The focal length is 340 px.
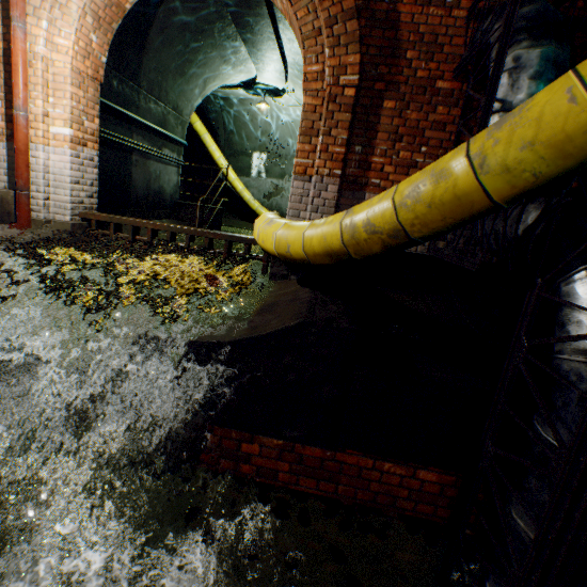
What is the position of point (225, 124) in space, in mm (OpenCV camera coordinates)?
(-2709, -6709, 13348)

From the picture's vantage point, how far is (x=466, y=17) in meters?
3.85

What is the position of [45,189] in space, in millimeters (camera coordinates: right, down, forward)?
(-3558, -1491, 4731)

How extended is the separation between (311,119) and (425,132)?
1.41 metres

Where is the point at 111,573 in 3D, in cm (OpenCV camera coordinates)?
(-190, 292, 352)

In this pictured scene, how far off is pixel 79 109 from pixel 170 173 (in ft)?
15.0

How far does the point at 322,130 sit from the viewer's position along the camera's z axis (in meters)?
4.20

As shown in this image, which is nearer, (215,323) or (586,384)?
(586,384)

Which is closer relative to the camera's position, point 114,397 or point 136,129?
point 114,397

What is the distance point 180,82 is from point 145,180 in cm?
257

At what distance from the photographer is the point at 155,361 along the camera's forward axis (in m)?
2.61

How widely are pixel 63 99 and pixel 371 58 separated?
4123mm

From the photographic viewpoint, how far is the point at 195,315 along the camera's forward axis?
124 inches

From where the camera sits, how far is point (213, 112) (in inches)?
513

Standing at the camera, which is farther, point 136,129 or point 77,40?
point 136,129

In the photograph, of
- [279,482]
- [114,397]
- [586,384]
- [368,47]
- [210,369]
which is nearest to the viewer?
[586,384]

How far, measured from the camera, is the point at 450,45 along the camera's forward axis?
156 inches

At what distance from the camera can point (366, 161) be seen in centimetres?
433

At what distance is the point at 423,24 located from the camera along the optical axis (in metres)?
3.95

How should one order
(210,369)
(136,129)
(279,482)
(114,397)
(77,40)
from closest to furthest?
(210,369), (279,482), (114,397), (77,40), (136,129)

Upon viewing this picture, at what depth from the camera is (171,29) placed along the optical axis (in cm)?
659

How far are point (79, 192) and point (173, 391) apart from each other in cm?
402

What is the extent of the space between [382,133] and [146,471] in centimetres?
444
